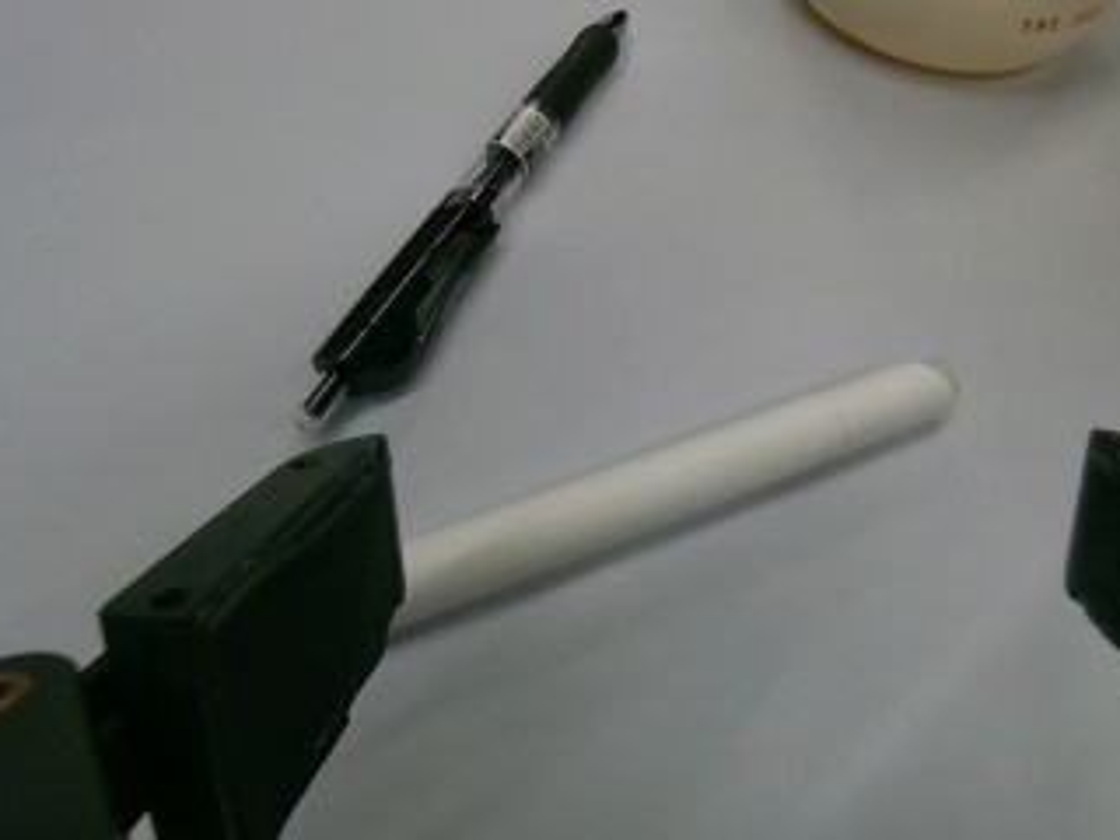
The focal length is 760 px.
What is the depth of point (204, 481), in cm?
13.3
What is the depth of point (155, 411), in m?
0.140
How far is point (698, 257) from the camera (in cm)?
17.5
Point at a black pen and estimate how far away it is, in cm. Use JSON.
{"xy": [369, 358], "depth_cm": 14.1}
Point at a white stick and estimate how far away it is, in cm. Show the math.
Position in the image: (579, 516)
Edge pixels: (654, 451), (679, 516)
Size in the image = √((679 − 654)² + (516 − 451)²) = 70 px
Real size ≈ 1.2 cm
Distance from the camera = focal length × real size ÷ size in the image = 760 × 1.2 ÷ 70 = 13.0 cm
